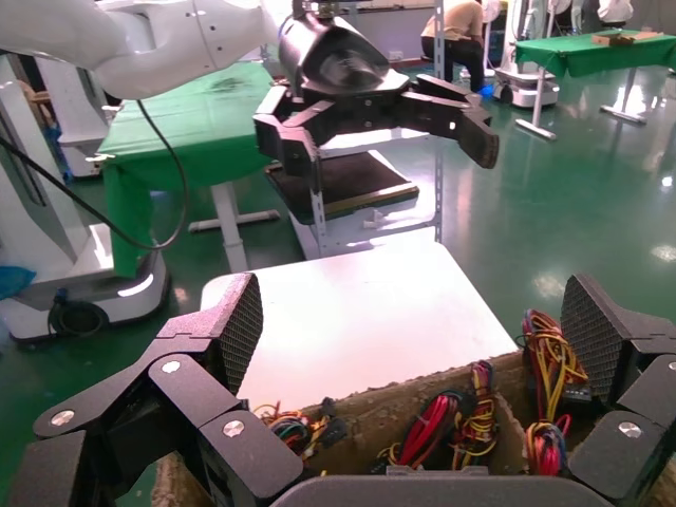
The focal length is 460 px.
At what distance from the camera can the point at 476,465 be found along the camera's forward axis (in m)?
0.423

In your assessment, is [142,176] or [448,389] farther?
[142,176]

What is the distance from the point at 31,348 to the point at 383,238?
4.860ft

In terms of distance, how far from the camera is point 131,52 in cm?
53.9

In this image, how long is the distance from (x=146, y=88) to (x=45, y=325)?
1.713 meters

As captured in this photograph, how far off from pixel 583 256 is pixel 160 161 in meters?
1.876

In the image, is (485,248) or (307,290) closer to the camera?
(307,290)

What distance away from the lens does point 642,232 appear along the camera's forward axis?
225.3 centimetres

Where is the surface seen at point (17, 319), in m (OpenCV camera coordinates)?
(-1.238, 0.258, 1.896)

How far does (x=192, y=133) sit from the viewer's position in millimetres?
1412

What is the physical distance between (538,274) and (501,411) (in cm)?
180.0

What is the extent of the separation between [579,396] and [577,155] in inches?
128.65

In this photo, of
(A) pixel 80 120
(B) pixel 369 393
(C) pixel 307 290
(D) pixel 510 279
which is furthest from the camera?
(A) pixel 80 120

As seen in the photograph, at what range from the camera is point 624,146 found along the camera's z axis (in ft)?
10.639

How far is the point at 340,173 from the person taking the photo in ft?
6.759

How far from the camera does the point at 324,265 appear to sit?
1.093 m

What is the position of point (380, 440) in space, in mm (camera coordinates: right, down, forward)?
(42, 181, 439)

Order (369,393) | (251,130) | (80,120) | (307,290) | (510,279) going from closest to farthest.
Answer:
(369,393) → (307,290) → (251,130) → (510,279) → (80,120)

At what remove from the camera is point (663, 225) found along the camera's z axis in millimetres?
2284

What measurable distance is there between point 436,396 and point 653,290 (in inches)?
75.31

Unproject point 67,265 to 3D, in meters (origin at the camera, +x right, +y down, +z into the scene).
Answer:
(-1.006, 0.046, 1.811)

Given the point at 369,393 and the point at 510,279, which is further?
the point at 510,279

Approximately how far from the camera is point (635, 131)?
11.511 feet
